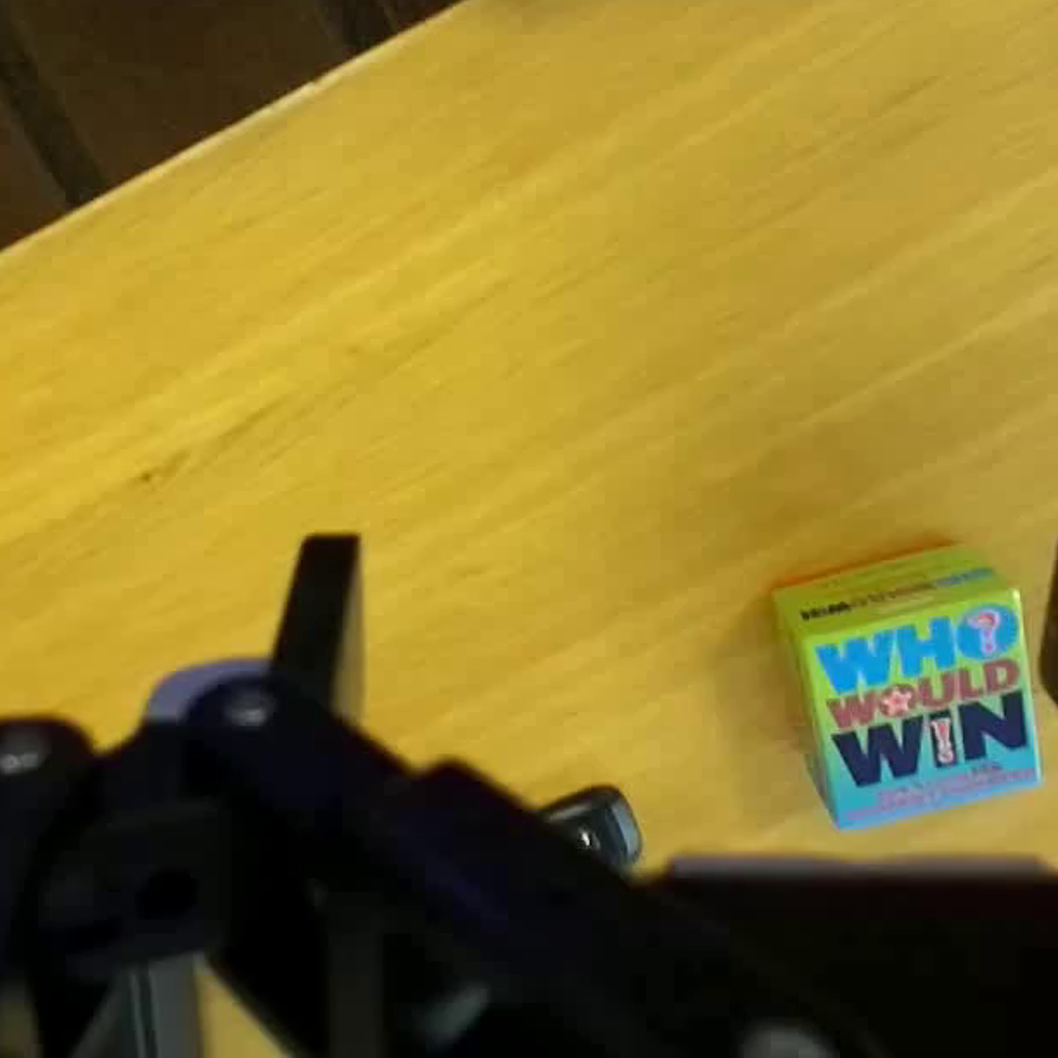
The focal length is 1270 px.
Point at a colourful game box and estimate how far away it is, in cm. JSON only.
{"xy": [903, 628], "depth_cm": 49.8}
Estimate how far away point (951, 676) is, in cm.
50.6
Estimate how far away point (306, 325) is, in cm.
50.3
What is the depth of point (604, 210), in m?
0.493
